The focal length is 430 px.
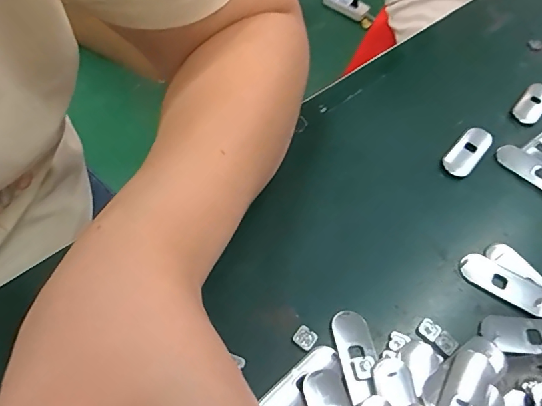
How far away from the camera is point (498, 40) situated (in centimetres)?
37.8

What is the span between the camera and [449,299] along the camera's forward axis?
0.794ft

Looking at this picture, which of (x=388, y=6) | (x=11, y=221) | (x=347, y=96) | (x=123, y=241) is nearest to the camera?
(x=123, y=241)

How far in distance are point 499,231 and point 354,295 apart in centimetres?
10.3

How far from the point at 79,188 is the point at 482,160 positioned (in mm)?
304

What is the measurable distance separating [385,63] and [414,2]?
509 mm

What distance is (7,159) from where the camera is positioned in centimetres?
21.8

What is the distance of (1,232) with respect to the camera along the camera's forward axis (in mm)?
266

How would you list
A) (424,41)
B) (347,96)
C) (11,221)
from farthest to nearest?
(424,41) > (347,96) > (11,221)

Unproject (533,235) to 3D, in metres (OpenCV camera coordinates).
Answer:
(0.160, 0.020, 0.271)

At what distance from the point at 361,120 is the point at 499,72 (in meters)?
0.135

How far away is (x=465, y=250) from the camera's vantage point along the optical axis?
257 millimetres

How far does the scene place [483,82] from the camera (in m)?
0.348

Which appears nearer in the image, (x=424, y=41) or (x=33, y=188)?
(x=33, y=188)

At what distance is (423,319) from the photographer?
9.15 inches

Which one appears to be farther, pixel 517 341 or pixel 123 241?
pixel 517 341

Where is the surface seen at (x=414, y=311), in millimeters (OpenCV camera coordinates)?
(77, 58, 236)

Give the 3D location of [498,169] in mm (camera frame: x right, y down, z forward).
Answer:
(153, -23, 298)

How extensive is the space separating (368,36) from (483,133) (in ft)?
2.274

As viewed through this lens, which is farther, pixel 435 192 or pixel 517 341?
pixel 435 192

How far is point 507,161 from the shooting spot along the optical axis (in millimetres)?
299

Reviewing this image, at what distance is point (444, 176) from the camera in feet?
0.957

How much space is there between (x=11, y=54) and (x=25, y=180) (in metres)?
0.104
